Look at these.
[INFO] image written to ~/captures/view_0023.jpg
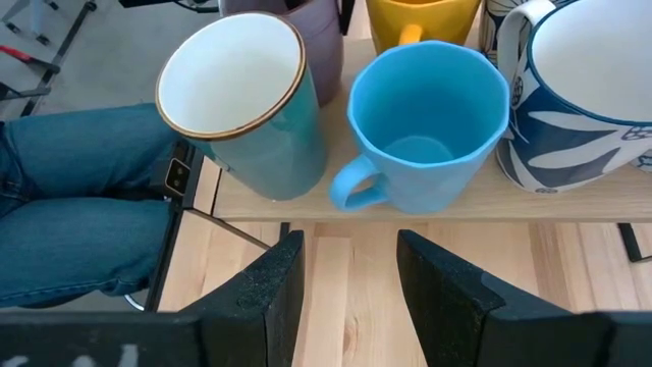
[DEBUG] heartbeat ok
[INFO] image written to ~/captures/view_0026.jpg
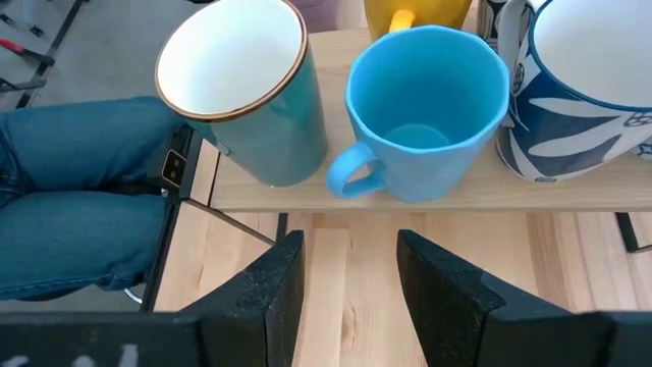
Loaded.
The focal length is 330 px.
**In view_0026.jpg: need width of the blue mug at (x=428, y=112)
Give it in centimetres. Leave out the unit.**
8.3

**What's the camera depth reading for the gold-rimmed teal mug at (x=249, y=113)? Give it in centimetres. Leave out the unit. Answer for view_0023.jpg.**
19.1

